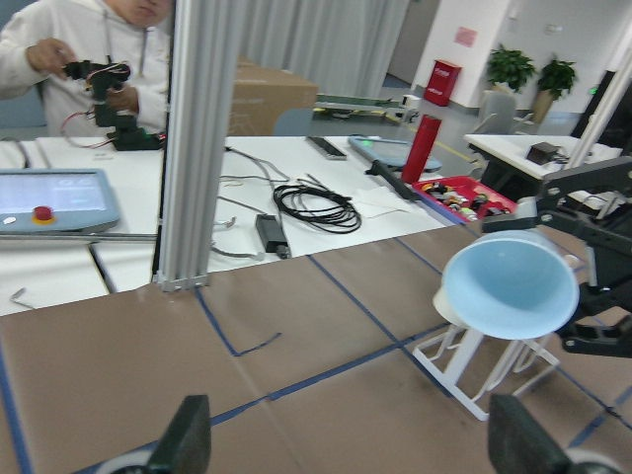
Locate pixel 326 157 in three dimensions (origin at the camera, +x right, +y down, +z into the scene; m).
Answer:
(0.026, -0.262, 1.475)

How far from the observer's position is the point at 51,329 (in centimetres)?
55.1

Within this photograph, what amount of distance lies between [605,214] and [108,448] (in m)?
0.50

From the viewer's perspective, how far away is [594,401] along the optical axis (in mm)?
705

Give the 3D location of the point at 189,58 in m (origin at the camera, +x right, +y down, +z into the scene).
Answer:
(-0.134, -0.187, 0.476)

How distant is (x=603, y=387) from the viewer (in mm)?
741

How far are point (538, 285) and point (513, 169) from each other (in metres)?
1.87

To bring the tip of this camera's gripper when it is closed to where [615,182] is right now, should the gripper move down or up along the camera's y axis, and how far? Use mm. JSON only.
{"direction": "up", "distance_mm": 100}

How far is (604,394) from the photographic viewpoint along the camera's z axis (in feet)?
2.38

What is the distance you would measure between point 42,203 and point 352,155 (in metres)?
0.98

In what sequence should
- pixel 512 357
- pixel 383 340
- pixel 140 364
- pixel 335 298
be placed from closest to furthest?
pixel 140 364 < pixel 512 357 < pixel 383 340 < pixel 335 298

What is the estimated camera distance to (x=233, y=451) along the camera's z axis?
0.48 m

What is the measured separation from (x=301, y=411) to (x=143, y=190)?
0.68m

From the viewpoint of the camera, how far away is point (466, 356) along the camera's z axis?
611 mm

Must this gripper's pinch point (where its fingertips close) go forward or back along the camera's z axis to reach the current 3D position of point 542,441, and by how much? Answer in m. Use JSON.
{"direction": "back", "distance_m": 0.045}

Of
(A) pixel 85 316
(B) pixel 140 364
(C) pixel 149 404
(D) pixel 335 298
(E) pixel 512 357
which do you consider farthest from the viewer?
(D) pixel 335 298

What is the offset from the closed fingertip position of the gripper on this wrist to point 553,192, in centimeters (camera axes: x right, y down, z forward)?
(17.3, -9.4, 20.1)

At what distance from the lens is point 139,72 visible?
1427mm

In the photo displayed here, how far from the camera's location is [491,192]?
4.960 ft

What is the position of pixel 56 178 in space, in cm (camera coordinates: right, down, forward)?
(-52.2, -12.1, 91.2)

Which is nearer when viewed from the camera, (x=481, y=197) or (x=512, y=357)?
(x=512, y=357)

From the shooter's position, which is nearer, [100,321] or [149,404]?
[149,404]

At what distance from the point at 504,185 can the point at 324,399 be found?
1.89m

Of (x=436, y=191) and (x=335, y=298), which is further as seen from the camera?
(x=436, y=191)

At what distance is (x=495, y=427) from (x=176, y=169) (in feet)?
1.57

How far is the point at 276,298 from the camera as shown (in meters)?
0.71

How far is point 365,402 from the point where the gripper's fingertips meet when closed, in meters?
0.46
